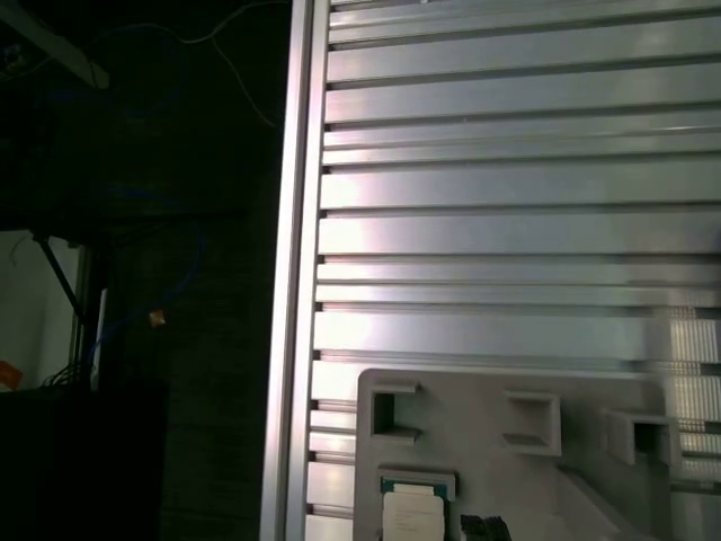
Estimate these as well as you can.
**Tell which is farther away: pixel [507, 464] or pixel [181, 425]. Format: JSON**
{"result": "pixel [181, 425]"}

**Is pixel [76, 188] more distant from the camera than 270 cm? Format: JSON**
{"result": false}

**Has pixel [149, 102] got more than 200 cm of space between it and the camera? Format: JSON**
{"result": false}

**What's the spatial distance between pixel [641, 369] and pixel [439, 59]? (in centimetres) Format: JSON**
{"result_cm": 29.5}

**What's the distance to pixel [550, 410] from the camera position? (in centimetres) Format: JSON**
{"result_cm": 33.2}

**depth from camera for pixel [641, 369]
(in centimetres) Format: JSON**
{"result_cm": 34.4}

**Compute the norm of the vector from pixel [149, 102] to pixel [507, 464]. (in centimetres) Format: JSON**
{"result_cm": 150.9}

